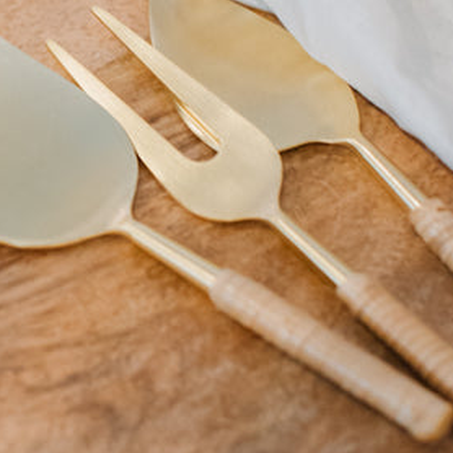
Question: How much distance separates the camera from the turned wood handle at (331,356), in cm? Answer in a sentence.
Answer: In camera coordinates, the turned wood handle at (331,356) has a depth of 38.6cm.

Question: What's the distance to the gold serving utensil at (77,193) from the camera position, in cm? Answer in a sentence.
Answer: The z-distance from the camera to the gold serving utensil at (77,193) is 41.5cm.

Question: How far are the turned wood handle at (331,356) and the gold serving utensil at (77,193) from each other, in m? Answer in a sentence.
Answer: The 3D distance between the turned wood handle at (331,356) and the gold serving utensil at (77,193) comes to 0.063m.

